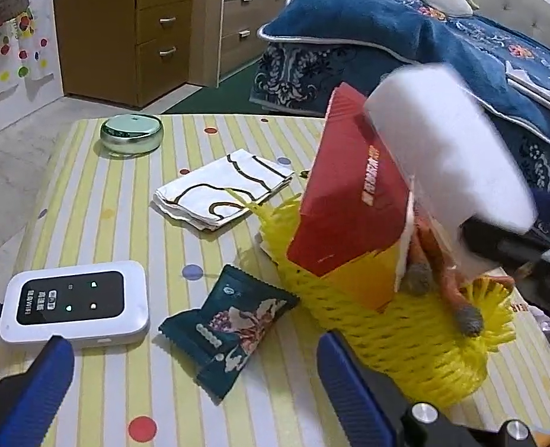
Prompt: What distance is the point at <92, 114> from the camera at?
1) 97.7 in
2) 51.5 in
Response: 2

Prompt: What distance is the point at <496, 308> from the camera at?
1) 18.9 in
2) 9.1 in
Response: 2

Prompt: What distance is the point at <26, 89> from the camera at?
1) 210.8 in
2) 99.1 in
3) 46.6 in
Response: 3

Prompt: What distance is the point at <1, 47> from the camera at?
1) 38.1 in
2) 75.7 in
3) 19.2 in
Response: 1

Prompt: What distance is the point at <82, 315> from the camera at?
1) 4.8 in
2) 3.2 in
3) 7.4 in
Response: 3

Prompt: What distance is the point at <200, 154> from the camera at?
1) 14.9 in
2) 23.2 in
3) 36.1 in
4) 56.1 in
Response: 1

